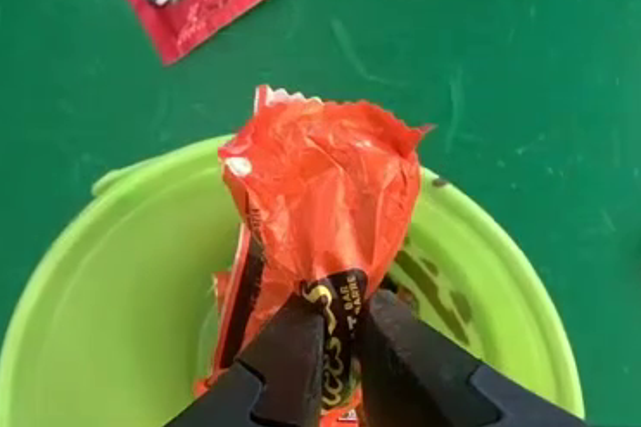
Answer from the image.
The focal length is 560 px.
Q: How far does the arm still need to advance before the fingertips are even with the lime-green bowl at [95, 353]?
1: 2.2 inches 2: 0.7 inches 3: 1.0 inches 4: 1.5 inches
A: 1
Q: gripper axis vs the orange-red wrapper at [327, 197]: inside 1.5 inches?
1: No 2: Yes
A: 2
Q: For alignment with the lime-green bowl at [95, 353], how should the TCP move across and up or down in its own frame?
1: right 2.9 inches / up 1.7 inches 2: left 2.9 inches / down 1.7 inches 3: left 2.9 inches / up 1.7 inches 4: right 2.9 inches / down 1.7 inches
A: 2
